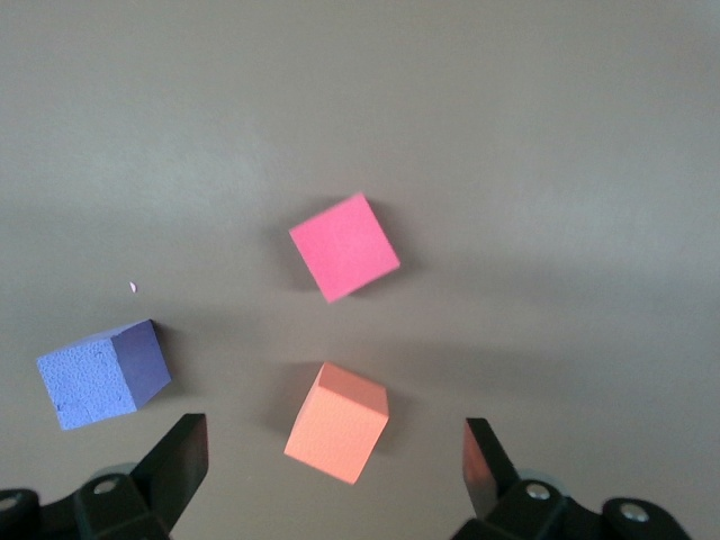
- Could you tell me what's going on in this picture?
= Three colourful blocks, one pink, one blue and one orange, sit on a plain grey surface in front of a pair of black gripper fingers.
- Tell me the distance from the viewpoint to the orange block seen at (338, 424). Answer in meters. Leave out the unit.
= 0.325
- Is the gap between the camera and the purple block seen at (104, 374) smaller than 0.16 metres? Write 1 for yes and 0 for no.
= 0
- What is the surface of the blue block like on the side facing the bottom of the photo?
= It looks rough and pitted, like foam.
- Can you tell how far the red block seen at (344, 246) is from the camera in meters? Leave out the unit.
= 0.311
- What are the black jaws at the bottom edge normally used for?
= Gripping and picking things up.
